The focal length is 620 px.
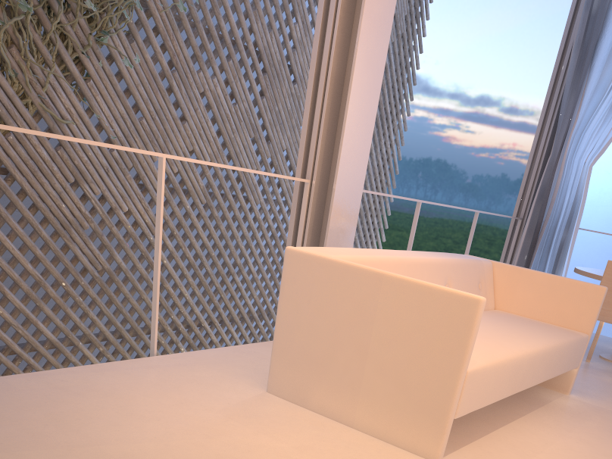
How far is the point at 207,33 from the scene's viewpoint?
404 centimetres

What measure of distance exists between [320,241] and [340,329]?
0.78 meters

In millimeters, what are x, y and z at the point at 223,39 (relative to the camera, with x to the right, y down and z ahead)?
(-445, -947, 4098)

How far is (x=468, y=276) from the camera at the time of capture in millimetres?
2036

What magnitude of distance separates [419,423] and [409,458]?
0.08 metres

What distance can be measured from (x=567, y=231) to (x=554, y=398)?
1.67m

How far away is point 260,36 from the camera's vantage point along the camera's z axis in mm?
4245

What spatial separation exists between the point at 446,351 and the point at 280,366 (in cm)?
44

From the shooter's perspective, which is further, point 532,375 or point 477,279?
point 477,279

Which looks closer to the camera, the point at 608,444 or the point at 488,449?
the point at 488,449

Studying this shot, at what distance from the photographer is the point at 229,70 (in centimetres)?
404

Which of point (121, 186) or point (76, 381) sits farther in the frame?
point (121, 186)

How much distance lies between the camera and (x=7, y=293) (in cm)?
293

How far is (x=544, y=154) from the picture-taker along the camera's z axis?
11.7ft

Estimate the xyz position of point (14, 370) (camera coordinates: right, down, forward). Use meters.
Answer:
(-1.38, 0.63, 2.97)

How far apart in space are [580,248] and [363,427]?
8.84 meters

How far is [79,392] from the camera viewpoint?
1.34 m

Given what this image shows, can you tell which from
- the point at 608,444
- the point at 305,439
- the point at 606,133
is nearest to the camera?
the point at 305,439

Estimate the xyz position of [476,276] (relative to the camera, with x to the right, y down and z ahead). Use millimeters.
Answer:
(540, 136, 2081)

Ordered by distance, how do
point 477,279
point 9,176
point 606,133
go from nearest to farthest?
point 477,279
point 9,176
point 606,133

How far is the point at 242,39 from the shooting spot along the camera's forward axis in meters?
4.22

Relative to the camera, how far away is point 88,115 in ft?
10.9

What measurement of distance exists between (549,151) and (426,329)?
2.58m
